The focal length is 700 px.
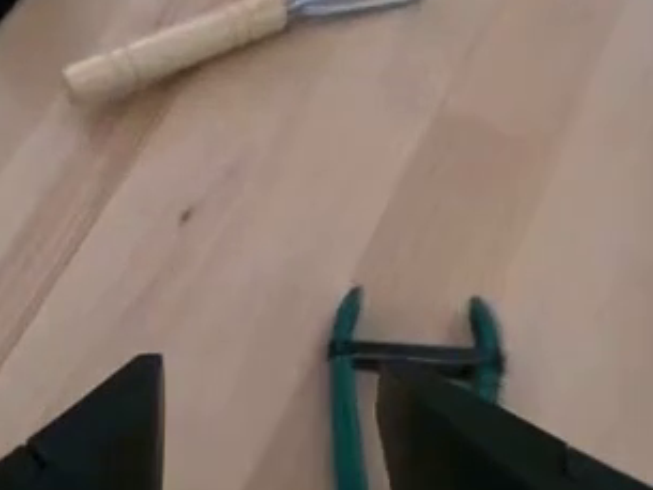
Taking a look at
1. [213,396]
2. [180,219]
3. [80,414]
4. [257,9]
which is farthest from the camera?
[257,9]

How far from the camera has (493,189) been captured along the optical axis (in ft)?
0.862

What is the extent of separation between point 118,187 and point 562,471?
214 millimetres

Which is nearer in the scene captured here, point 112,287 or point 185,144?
point 112,287

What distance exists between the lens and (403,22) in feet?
0.962

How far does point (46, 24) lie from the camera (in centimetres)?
28.7

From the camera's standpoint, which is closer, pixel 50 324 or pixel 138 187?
pixel 50 324

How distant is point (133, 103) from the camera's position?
0.271 meters

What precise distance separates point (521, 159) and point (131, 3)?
0.172 meters

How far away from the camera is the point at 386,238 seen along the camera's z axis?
252 millimetres

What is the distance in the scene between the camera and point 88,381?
0.734ft

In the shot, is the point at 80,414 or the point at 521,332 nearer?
the point at 80,414

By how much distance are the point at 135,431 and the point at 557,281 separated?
198mm

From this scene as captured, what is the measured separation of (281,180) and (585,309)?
11.2cm

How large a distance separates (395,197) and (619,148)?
0.084 m

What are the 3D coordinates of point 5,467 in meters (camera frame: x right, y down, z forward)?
(-0.032, 0.022, 0.064)

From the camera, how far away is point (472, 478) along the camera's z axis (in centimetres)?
7.9

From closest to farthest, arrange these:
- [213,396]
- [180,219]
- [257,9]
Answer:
[213,396] < [180,219] < [257,9]

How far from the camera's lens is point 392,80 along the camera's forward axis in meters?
0.281

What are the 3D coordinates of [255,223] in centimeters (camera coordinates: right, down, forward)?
(-2.6, -0.8, 25.2)

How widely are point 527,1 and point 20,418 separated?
0.832 feet

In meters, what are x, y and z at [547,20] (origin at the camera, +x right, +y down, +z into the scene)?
(0.086, -0.089, 0.296)

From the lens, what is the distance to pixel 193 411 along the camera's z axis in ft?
0.728
